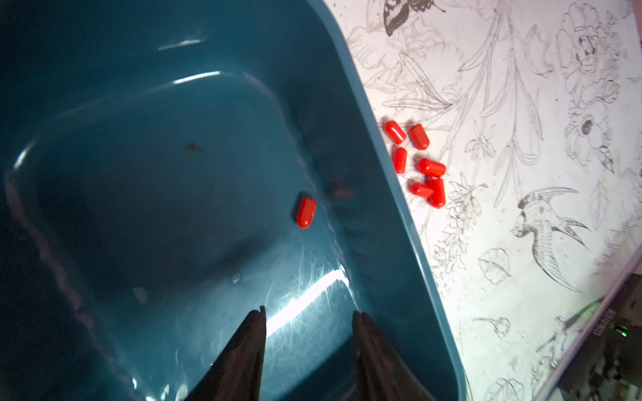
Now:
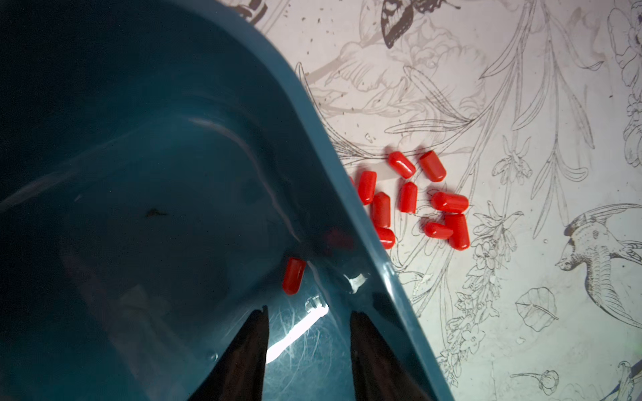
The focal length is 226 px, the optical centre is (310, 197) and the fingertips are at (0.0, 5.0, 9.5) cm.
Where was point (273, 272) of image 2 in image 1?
[290, 208]
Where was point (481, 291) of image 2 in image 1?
[453, 246]
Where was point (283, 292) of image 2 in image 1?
[297, 225]
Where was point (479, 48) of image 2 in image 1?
[459, 46]
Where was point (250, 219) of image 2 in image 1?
[274, 160]
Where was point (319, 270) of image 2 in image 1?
[328, 210]
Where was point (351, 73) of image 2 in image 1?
[358, 52]
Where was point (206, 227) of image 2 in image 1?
[238, 163]
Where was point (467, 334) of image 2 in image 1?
[440, 280]
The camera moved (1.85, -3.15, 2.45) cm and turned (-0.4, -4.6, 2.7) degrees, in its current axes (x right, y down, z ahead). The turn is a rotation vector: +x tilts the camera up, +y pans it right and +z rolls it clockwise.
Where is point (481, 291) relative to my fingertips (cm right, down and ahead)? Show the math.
Same point in image 1: (453, 246)
Lens distortion: small
With the camera's turn undone = (453, 246) rotated by (0.4, 4.6, -2.7) degrees = (482, 240)
Disparity in y = 240 - 291 = -51 px
Pixels from centre = 240 - 197 = 43 px
Depth = (focal length * move down - pixels from centre * move ahead) / disparity = (226 * (-3.15) - 43 * 2.45) / (-51) = (-711.9 - 105.35) / (-51) = -817.25 / (-51) = 16.0 cm
Right of the camera ~ 12.3 cm
Down from the camera ~ 6.3 cm
Offset = (right, down, depth) - fingertips = (12.3, 6.3, 16.0) - (0.0, 5.0, 9.5) = (12.3, 1.3, 6.5) cm
Would the fingertips close on that exact spot? no
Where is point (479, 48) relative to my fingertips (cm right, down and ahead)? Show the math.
Same point in image 1: (459, 46)
Lens distortion: small, but non-square pixels can throw off triangulation
Estimated depth ~ 15.7 cm
Right of the camera ~ 11.9 cm
Down from the camera ~ -9.7 cm
Offset = (right, down, depth) - fingertips = (11.9, -9.7, 15.7) - (0.0, 5.0, 9.5) = (11.9, -14.7, 6.2) cm
Would the fingertips close on that exact spot? no
